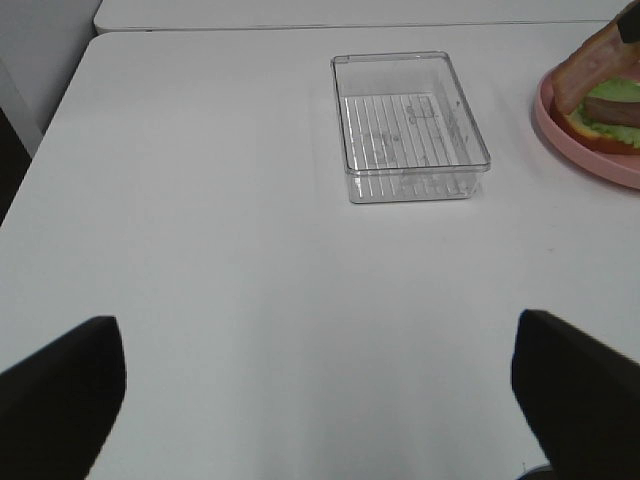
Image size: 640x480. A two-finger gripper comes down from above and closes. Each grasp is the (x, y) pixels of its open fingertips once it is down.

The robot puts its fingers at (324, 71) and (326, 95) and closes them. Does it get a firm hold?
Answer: No

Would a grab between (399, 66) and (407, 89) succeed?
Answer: Yes

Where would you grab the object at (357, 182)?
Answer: [[432, 118], [476, 115]]

